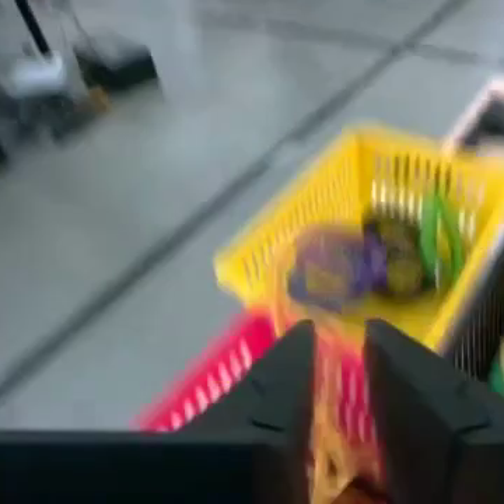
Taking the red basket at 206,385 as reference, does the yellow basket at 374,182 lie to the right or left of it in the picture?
Right
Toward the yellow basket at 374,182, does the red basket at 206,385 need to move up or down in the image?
Up
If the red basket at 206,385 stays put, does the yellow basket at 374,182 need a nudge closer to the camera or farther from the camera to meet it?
Closer
